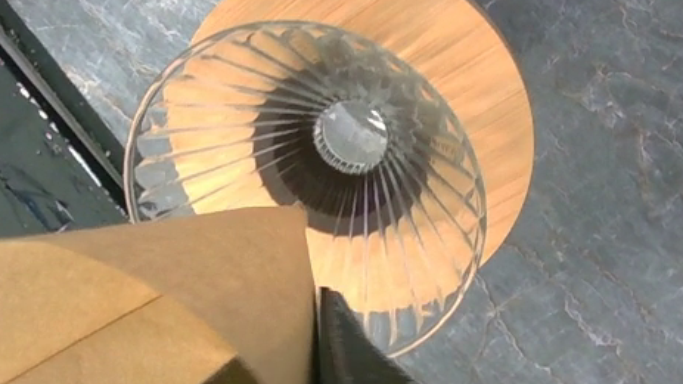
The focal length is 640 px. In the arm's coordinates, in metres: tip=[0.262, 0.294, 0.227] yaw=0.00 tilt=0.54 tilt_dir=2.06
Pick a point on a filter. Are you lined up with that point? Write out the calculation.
Filter: pixel (65, 315)
Going straight down, the gripper lands at: (371, 191)
Gap right in the image ≈ -0.049 m
Gap up in the image ≈ 0.002 m
Image right, in the arm's axes = (cos(yaw), sin(yaw)) = (cos(0.00), sin(0.00)) = (1.000, 0.000)
Image up, in the arm's axes = (-sin(yaw), cos(yaw)) = (0.000, 1.000)
Move = gap right × image right + gap up × image up = -0.049 × (1.000, 0.000) + 0.002 × (0.000, 1.000) = (-0.049, 0.002) m
New position = tip + move = (0.262, 0.294) + (-0.049, 0.002) = (0.213, 0.296) m
Length of the move = √((-0.049)² + 0.002²) = 0.049 m
Lined up (within 0.02 m)? 0.049 ≥ 0.02, so no
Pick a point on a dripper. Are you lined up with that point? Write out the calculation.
Dripper: pixel (286, 167)
Going straight down, the gripper lands at: (371, 191)
Gap right in the image ≈ -0.029 m
Gap up in the image ≈ 0.006 m
Image right, in the arm's axes = (cos(yaw), sin(yaw)) = (cos(0.00), sin(0.00)) = (1.000, 0.000)
Image up, in the arm's axes = (-sin(yaw), cos(yaw)) = (0.000, 1.000)
Move = gap right × image right + gap up × image up = -0.029 × (1.000, 0.000) + 0.006 × (0.000, 1.000) = (-0.029, 0.006) m
New position = tip + move = (0.262, 0.294) + (-0.029, 0.006) = (0.233, 0.300) m
Length of the move = √((-0.029)² + 0.006²) = 0.030 m
Lined up (within 0.02 m)? 0.030 ≥ 0.02, so no
